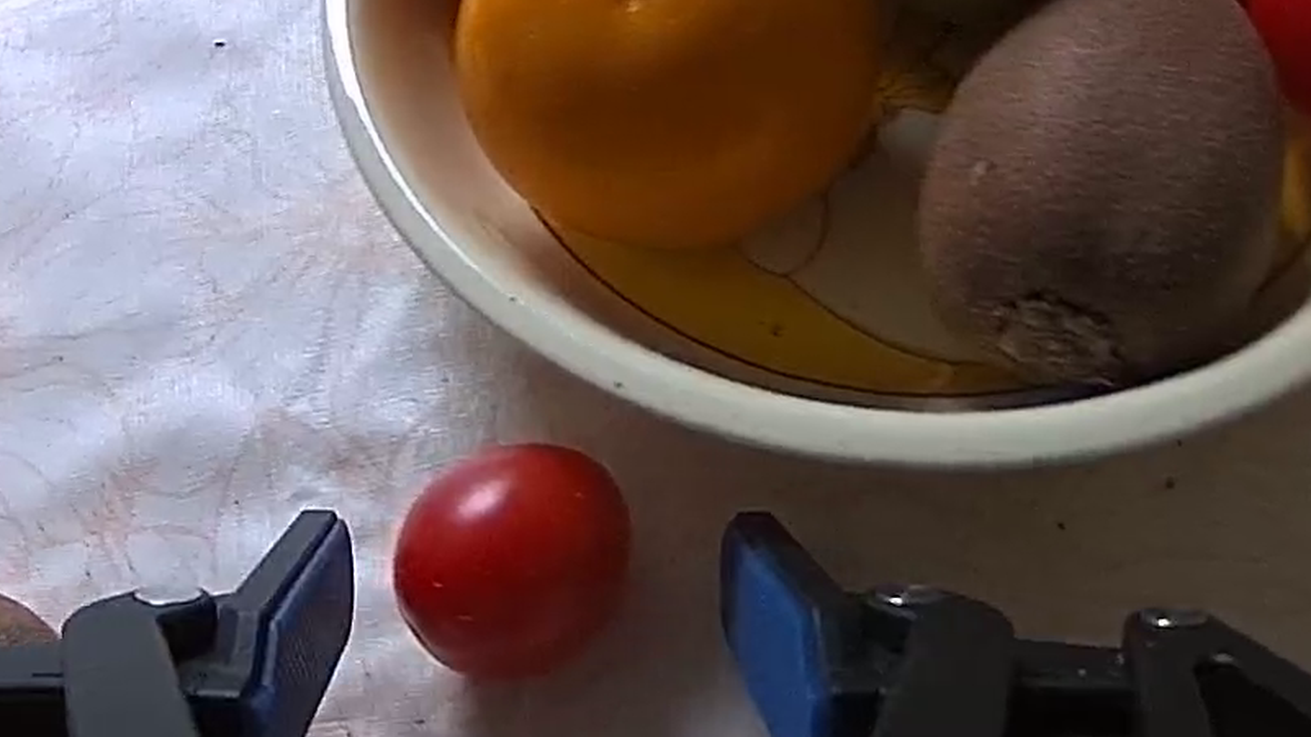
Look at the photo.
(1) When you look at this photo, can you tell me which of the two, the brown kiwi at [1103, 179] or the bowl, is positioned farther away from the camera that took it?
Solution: The bowl.
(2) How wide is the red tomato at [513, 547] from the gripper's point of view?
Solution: 31 millimeters.
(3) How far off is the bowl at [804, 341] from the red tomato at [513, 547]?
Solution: 54 millimeters.
